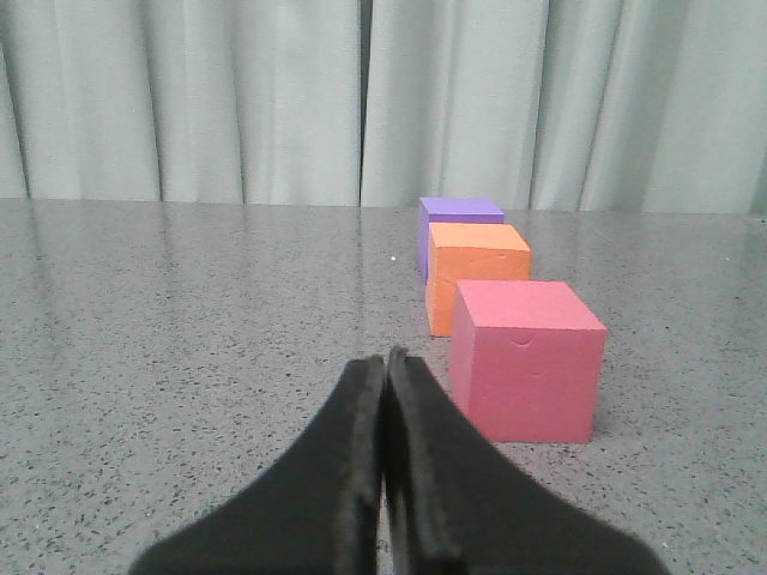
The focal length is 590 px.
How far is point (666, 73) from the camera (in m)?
0.710
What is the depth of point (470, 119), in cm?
71.1
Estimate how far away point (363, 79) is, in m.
0.712
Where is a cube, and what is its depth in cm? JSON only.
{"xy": [529, 342], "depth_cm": 26.3}
